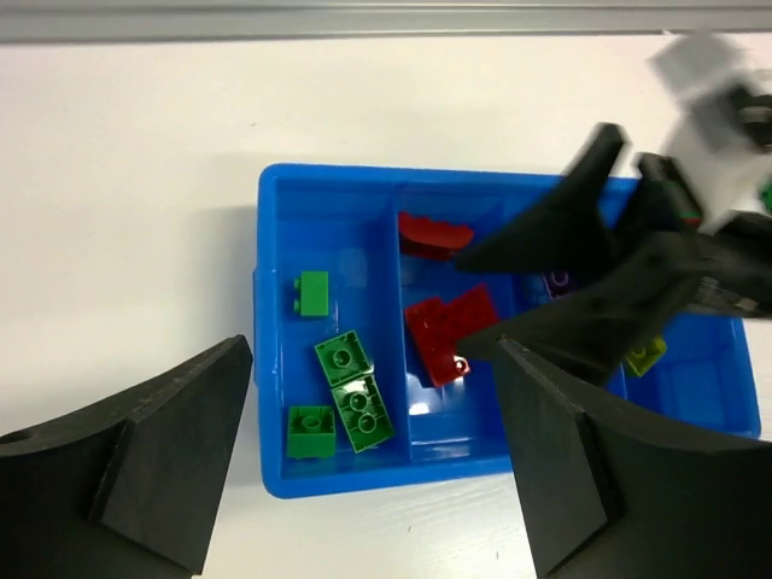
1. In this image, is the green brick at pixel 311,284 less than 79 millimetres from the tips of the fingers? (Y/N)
N
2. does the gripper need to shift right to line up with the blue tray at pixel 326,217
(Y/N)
N
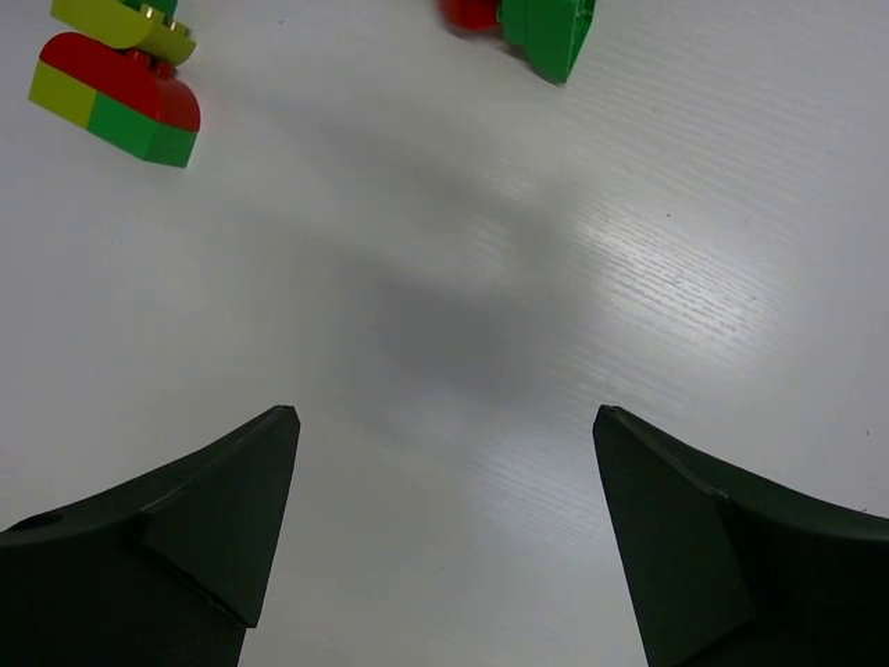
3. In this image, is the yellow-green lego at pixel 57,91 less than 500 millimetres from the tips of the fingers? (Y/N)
Y
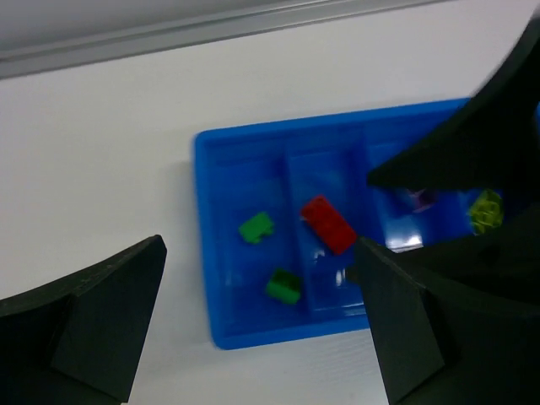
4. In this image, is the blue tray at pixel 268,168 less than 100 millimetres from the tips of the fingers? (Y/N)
N
